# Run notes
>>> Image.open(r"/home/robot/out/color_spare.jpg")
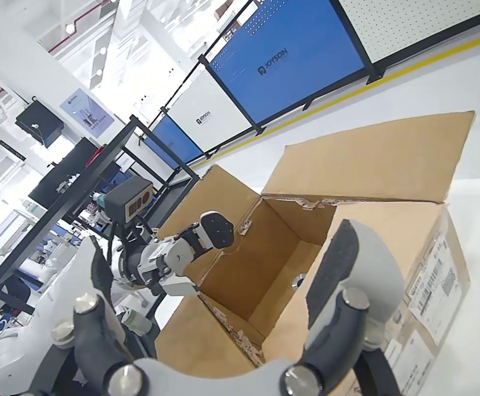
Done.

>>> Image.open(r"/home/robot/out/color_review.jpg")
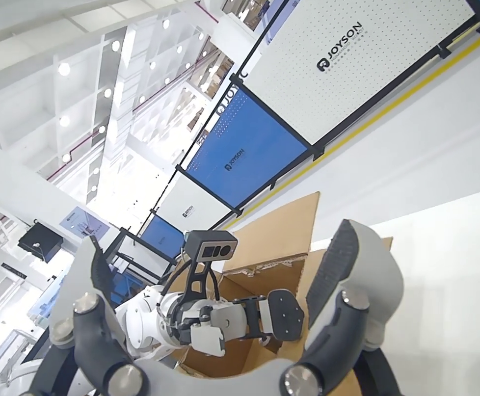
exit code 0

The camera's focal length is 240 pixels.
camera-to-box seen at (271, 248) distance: 1.5 feet.
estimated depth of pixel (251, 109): 8.2 feet.
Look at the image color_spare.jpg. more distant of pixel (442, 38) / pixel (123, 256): Pixel (442, 38).
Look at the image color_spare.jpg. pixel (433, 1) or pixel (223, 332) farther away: Pixel (433, 1).
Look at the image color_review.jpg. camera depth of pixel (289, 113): 8.0 feet.
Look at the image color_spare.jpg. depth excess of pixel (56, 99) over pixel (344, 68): 4.1 feet.
